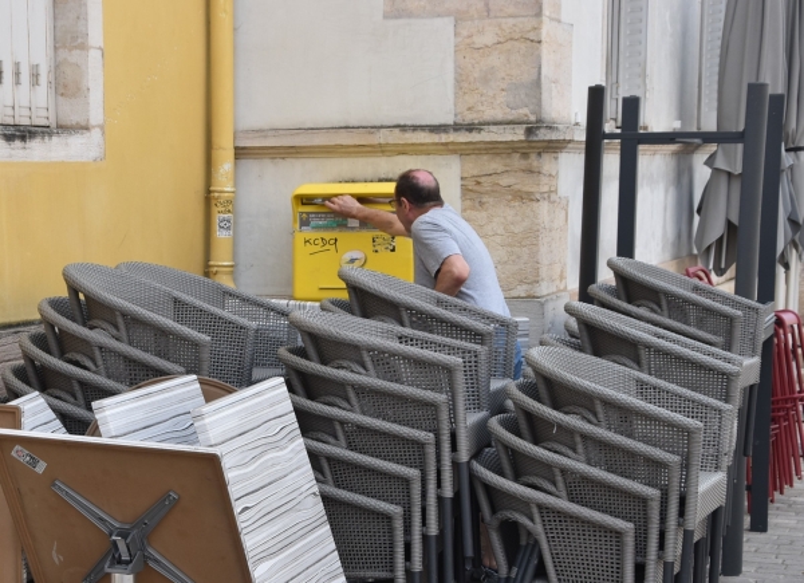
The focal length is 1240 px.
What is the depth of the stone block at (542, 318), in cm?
648.8
